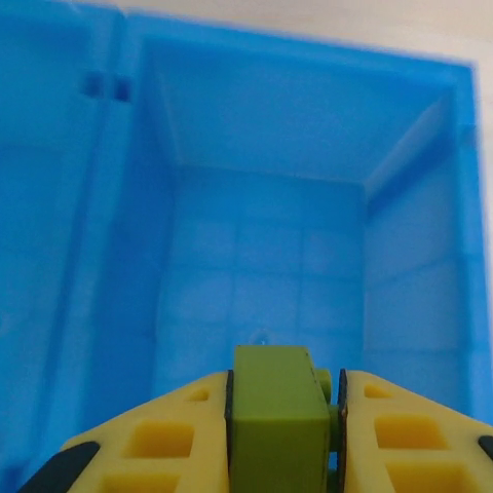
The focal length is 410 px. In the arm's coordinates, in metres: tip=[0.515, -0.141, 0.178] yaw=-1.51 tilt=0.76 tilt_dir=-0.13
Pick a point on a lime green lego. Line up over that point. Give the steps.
Lime green lego: pixel (276, 394)
Spot straight below the gripper: (288, 396)
Gap right in the image ≈ -0.006 m
Gap up in the image ≈ 0.001 m
Image right, in the arm's axes = (cos(yaw), sin(yaw)) = (cos(-1.51), sin(-1.51)) = (0.061, -0.998)
Image up, in the arm's axes = (-sin(yaw), cos(yaw)) = (0.998, 0.061)
Move = gap right · image right + gap up · image up = -0.006 · (0.061, -0.998) + 0.001 · (0.998, 0.061) = (0.001, 0.006) m
Target = tip + move = (0.515, -0.141) + (0.001, 0.006) = (0.516, -0.135) m
Distance to move = √(0.001² + 0.006²) = 0.006 m
Lined up to begin with (within 0.02 m)? 0.006 < 0.02, so yes
